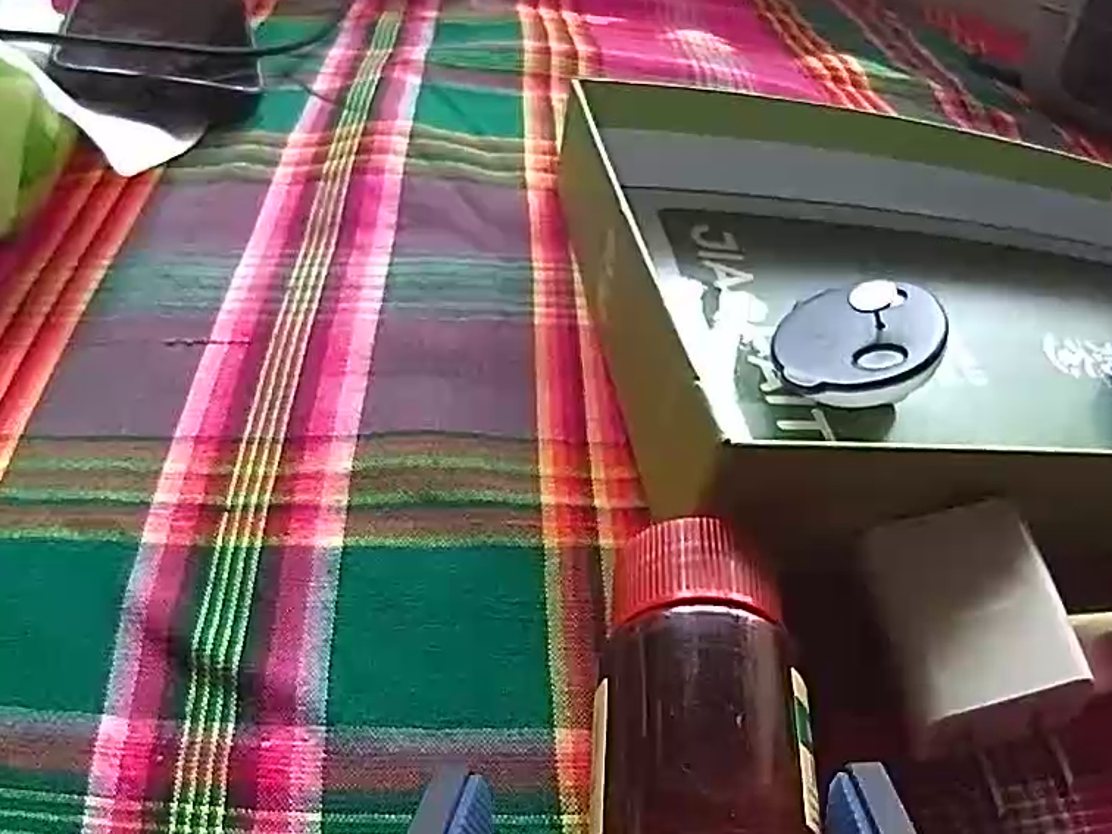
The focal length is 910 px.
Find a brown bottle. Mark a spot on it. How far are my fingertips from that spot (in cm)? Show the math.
Where the fingertips would meet: at (650, 791), depth ≈ 13.1 cm
Brown bottle: at (702, 715), depth ≈ 11.6 cm
Ahead = object depth - fingertip depth = 11.6 - 13.1 = -1.5 cm
Right of the fingertips ≈ 0.7 cm
Down from the fingertips ≈ -1.4 cm
Distance = √(ahead² + right² + down²) = √((-1.5)² + 0.7² + (-1.4)²) = 2.2 cm
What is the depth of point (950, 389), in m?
0.22
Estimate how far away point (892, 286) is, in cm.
20.8
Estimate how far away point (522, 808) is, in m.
0.13
